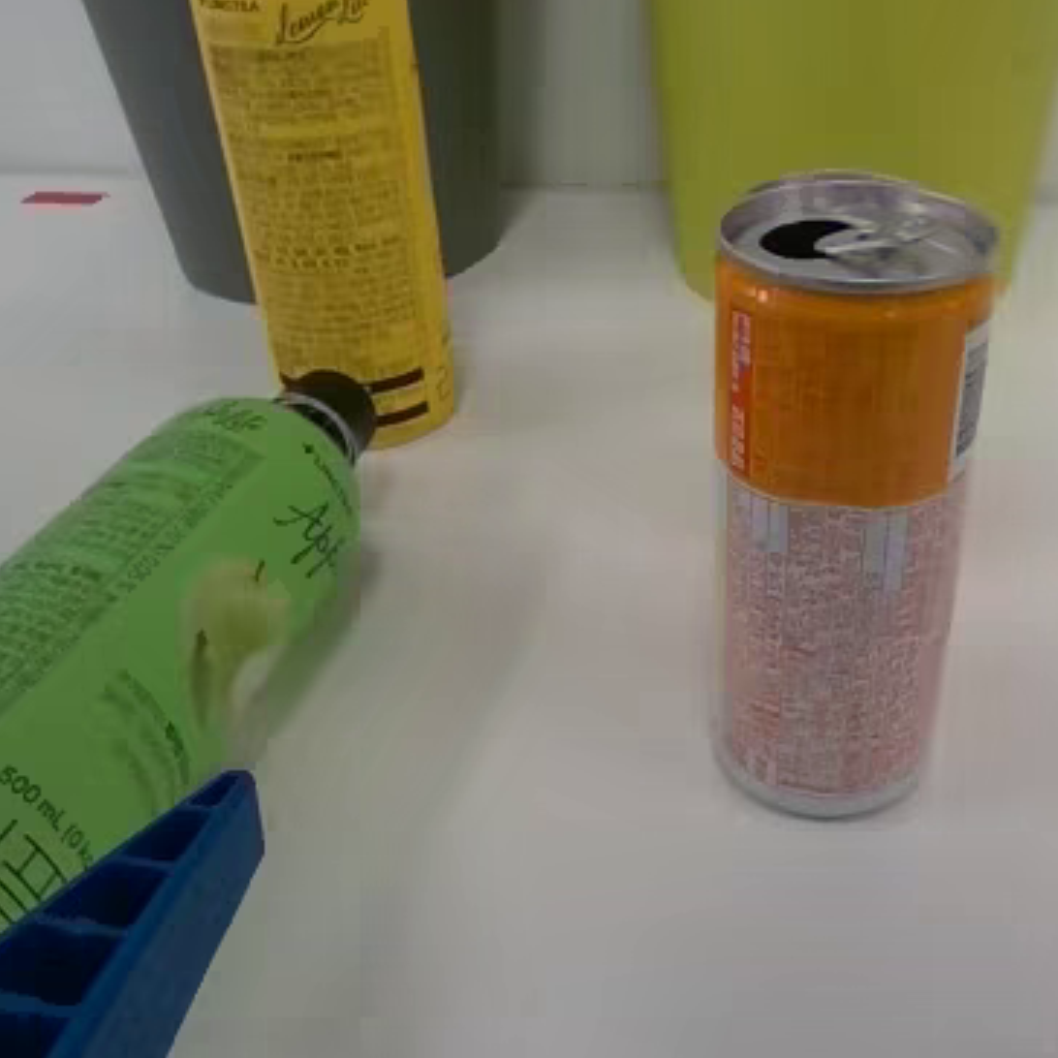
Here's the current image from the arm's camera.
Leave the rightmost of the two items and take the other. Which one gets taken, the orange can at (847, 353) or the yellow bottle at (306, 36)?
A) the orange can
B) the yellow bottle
B) the yellow bottle
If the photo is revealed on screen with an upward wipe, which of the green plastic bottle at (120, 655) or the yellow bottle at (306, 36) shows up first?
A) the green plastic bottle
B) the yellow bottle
A) the green plastic bottle
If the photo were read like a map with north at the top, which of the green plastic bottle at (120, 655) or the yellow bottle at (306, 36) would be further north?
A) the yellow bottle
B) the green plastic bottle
A) the yellow bottle
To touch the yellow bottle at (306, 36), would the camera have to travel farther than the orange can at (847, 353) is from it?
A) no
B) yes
B) yes
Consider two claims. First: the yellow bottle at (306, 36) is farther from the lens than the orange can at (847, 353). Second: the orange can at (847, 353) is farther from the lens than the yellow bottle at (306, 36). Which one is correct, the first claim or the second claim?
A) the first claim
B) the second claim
A) the first claim
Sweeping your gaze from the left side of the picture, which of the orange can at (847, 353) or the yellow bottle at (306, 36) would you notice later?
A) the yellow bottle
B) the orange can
B) the orange can
